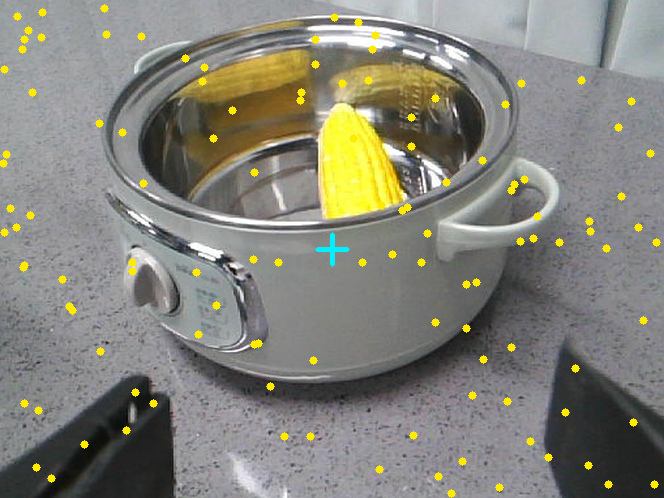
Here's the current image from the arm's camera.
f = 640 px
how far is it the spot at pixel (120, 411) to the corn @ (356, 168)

approximately 30.6 cm

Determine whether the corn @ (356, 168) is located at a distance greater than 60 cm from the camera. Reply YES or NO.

NO

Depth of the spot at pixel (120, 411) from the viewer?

approximately 9.8 cm

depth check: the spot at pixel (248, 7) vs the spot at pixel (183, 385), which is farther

the spot at pixel (248, 7)

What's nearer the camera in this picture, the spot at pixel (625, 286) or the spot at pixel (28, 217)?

the spot at pixel (625, 286)

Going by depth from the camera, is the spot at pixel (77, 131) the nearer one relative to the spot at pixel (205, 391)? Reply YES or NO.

NO

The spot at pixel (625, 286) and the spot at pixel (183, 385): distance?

approximately 29.7 cm

